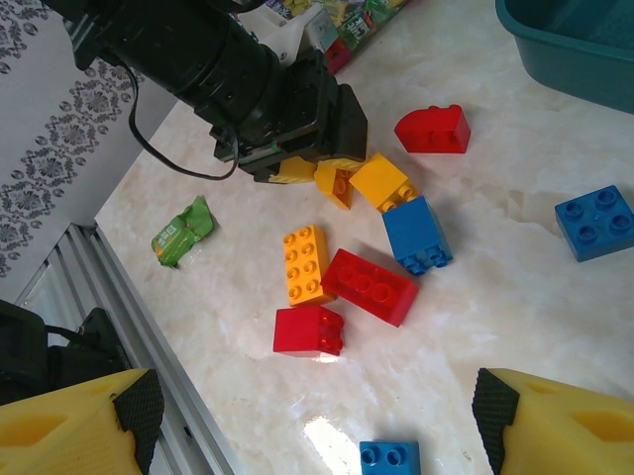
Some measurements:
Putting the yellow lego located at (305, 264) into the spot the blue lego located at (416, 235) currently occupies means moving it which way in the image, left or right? Right.
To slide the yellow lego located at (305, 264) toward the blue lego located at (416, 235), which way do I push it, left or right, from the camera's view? Right.
